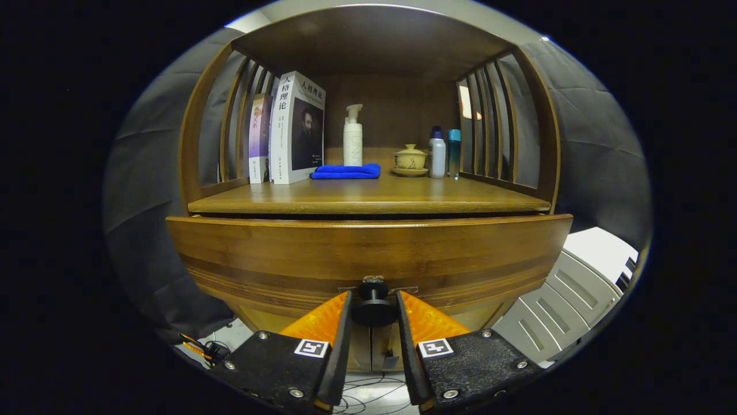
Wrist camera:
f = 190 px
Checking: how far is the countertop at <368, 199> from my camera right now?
194 millimeters

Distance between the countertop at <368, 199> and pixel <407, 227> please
71 millimeters

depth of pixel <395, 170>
413 millimeters

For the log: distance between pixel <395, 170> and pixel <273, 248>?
338 millimeters

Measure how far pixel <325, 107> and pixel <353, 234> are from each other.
494 millimeters

